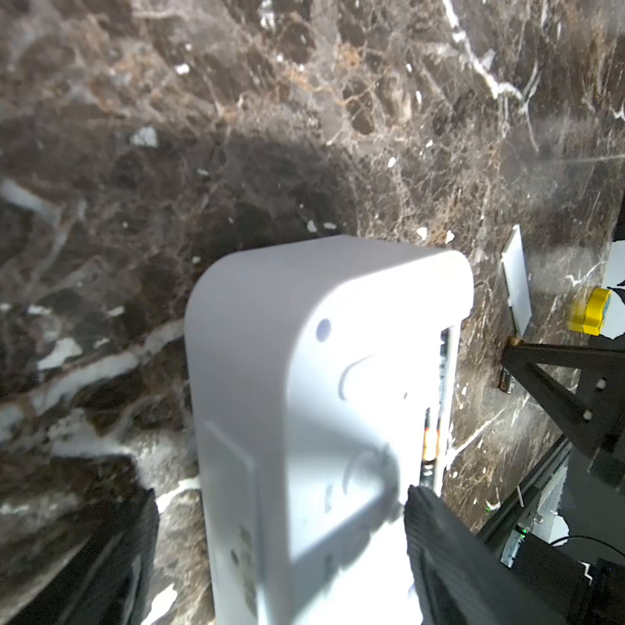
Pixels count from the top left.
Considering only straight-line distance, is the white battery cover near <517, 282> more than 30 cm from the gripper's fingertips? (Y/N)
N

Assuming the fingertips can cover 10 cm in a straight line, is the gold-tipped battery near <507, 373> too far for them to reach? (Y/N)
Y

